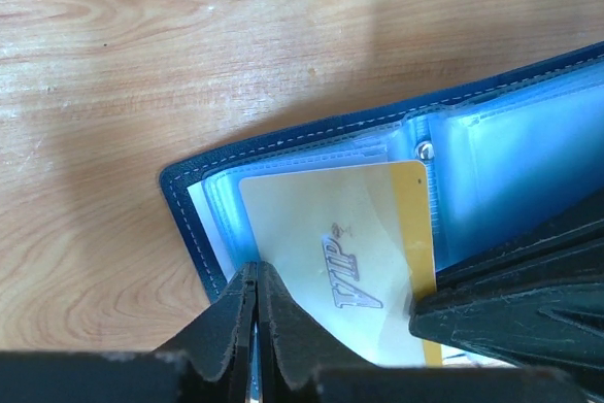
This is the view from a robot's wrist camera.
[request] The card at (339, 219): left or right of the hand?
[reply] The card at (339, 219)? right.
